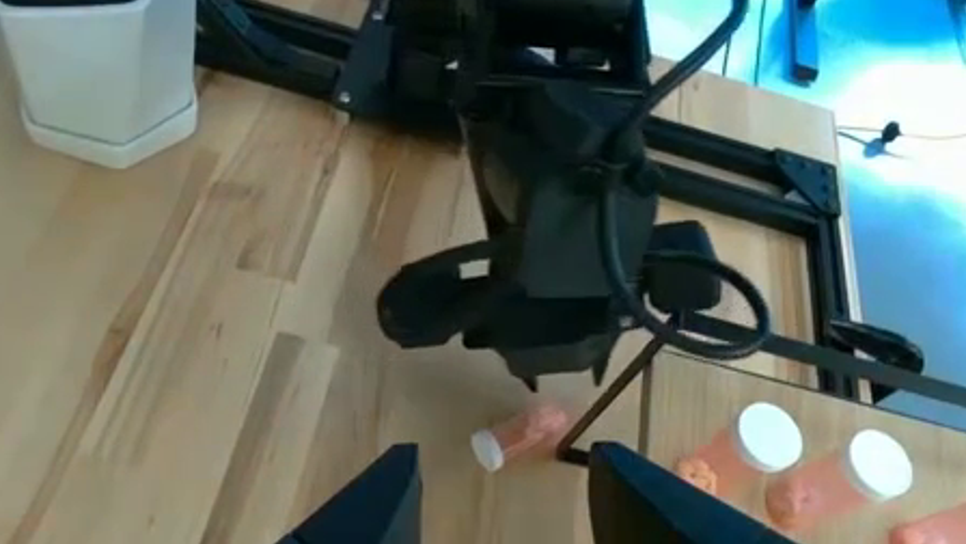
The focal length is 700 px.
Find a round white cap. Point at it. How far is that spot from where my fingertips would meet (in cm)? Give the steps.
Where the fingertips would meet: pixel (516, 469), depth ≈ 10.9 cm
Round white cap: pixel (768, 432), depth ≈ 26.7 cm
Ahead = object depth − fingertip depth = 26.7 − 10.9 = 15.8 cm
Right of the fingertips ≈ 11.2 cm
Down from the fingertips ≈ 1.3 cm
Total distance = √(ahead² + right² + down²) = √(15.8² + 11.2² + 1.3²) = 19.4 cm
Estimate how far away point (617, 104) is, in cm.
29.5
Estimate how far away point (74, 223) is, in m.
0.49
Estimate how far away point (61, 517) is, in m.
0.40
